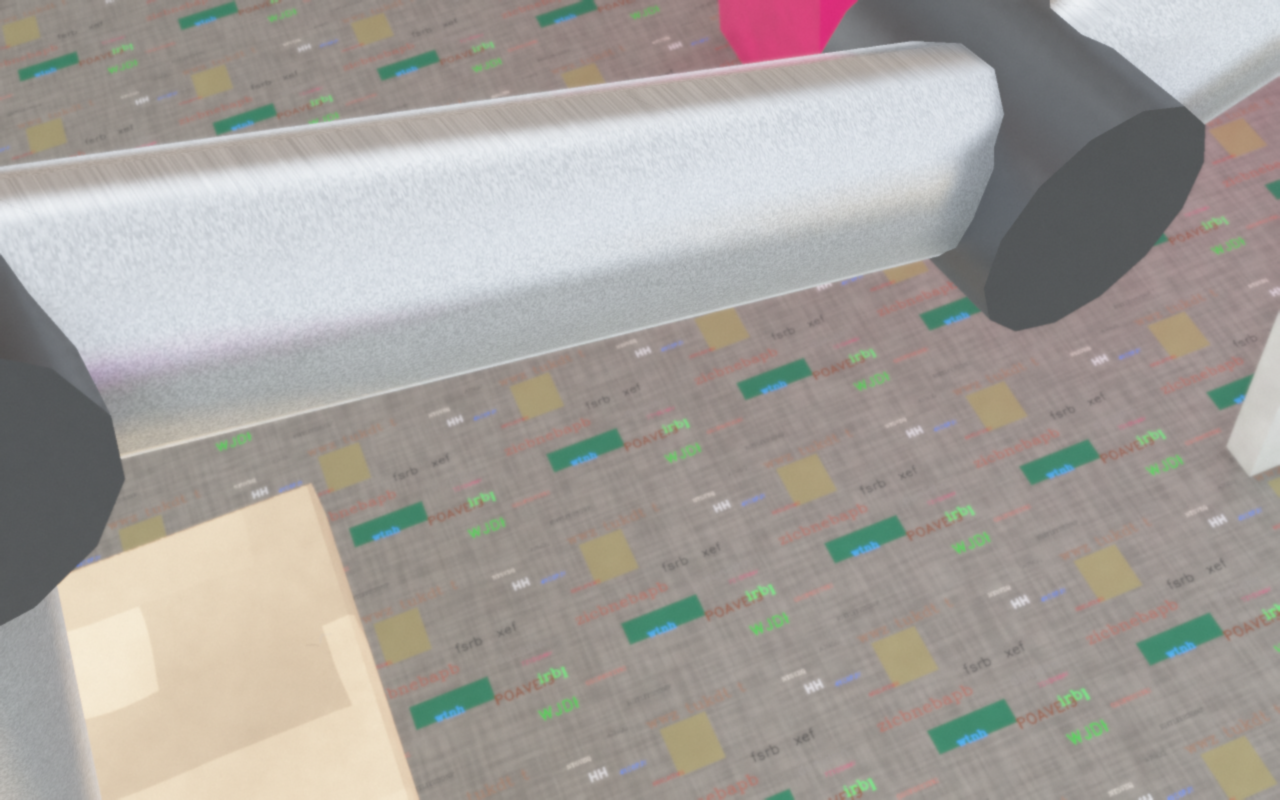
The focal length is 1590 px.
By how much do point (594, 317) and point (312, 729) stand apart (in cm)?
40.9

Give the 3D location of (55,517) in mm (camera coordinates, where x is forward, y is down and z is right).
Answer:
(198, 15, -73)

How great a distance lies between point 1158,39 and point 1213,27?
1.2 cm

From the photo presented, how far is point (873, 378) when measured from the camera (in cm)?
156.8

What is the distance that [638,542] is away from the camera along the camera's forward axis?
4.863 ft

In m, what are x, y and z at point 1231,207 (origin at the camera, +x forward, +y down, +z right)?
(1.657, -0.201, 0.618)

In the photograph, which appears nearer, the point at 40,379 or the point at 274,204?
the point at 40,379

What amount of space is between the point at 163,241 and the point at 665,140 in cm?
8.3

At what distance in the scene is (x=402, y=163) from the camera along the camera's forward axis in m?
0.227

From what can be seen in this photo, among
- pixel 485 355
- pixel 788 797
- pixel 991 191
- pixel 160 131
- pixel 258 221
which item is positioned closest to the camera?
pixel 258 221

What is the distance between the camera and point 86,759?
27.4 centimetres

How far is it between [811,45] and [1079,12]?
4.320 feet

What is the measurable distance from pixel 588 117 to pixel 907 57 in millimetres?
74

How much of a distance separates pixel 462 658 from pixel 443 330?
122.8cm

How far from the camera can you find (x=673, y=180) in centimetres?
24.9

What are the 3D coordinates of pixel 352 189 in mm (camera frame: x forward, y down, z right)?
(221, -29, -40)

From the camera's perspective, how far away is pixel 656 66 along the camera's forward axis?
185.3cm

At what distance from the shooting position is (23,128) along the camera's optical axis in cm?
188.3

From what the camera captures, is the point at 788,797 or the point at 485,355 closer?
the point at 485,355

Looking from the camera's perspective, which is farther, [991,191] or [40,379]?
[991,191]

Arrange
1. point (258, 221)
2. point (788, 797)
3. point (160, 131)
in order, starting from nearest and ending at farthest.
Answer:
point (258, 221), point (788, 797), point (160, 131)

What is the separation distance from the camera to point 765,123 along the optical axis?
0.863ft

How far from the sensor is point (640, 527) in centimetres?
149.1
